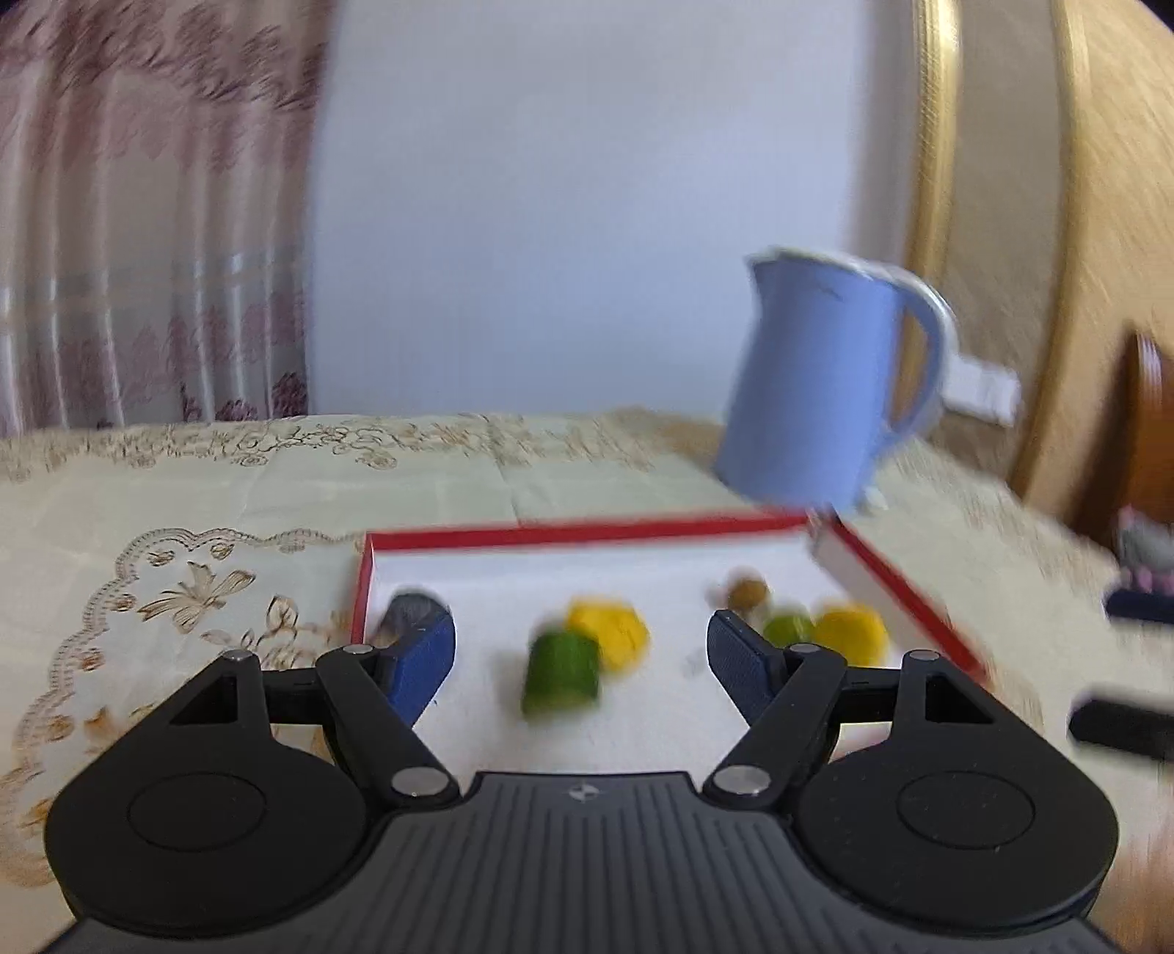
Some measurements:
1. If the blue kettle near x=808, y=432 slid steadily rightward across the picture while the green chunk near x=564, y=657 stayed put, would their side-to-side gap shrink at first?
No.
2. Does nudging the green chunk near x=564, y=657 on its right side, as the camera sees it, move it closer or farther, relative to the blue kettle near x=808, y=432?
Farther.
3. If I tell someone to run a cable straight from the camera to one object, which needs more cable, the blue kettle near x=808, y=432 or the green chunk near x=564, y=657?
The blue kettle.
